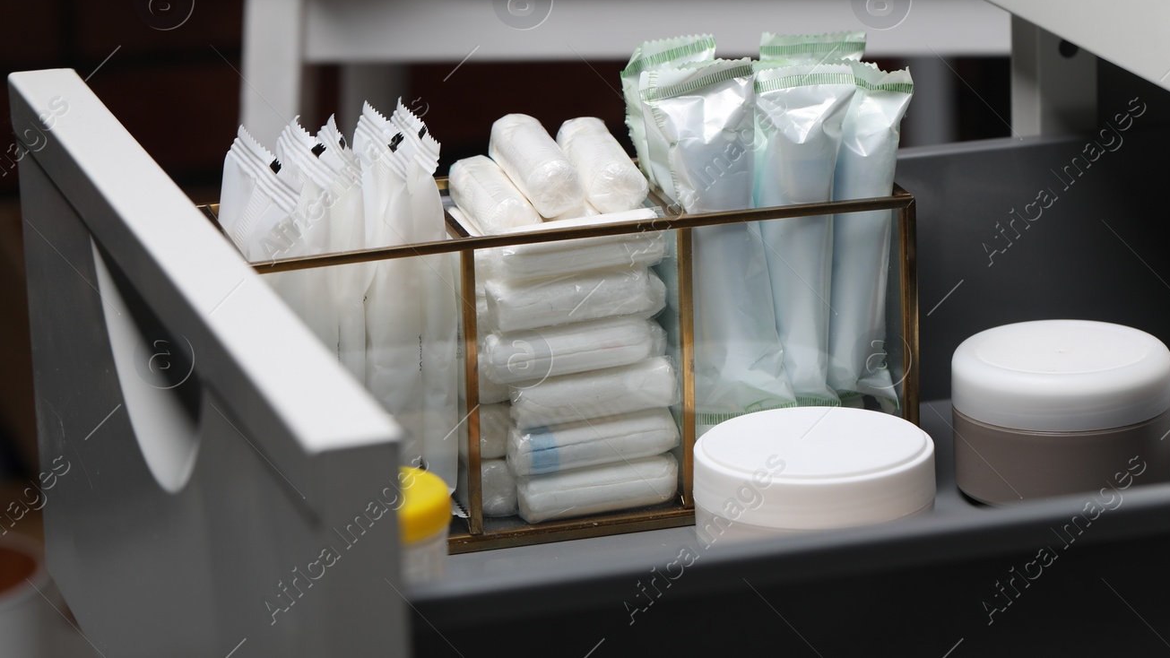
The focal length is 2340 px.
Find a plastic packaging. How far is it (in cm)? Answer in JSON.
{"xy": [434, 298], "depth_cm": 65.6}
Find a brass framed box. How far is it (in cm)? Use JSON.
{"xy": [682, 339], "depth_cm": 67.7}
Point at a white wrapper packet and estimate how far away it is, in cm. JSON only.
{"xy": [723, 251], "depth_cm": 68.1}
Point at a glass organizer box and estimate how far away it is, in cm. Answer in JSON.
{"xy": [644, 375], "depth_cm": 67.4}
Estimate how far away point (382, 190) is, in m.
0.655
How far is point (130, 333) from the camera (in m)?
0.631
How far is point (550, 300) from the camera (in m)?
0.659
